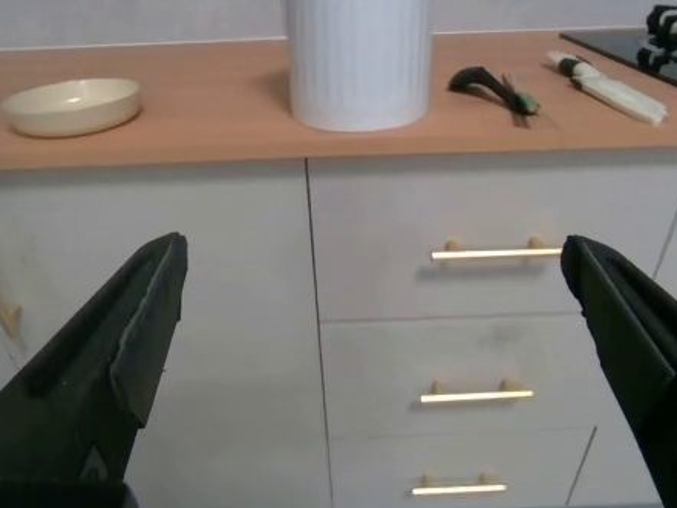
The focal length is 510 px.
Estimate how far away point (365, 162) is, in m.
0.487
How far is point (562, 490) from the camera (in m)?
0.834
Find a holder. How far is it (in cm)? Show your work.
Location: (359, 55)
Opposite edges: (291, 59), (431, 59)
Size in pixels = 431 - 291 = 140 px
Actual size ~ 13.1 cm
Distance = focal length * actual size / size in pixels = 510 * 13.1 / 140 = 47.7 cm
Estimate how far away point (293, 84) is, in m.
0.499
